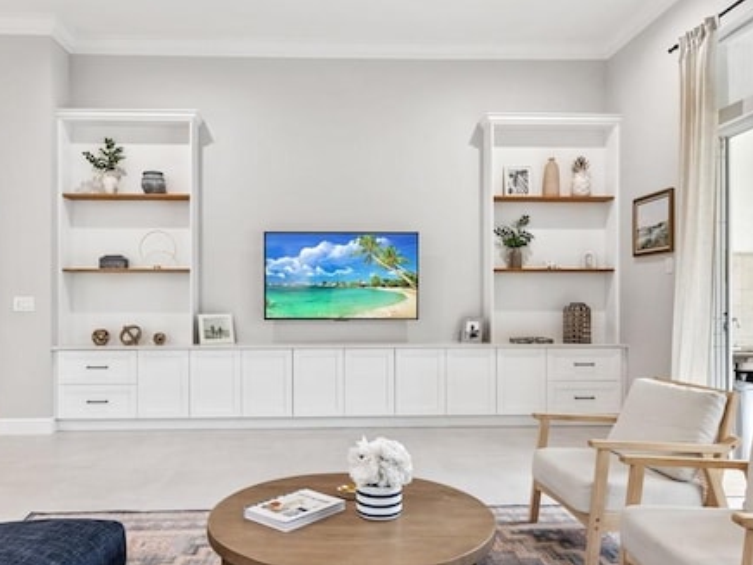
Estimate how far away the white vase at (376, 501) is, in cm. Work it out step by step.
Opposite edges: (355, 503), (403, 503)
Real size ≈ 15.3 cm
Size in pixels = 403 - 355 = 48 px
Focal length ≈ 560 px
Depth = focal length · real size / size in pixels = 560 · 15.3 / 48 = 178.5 cm
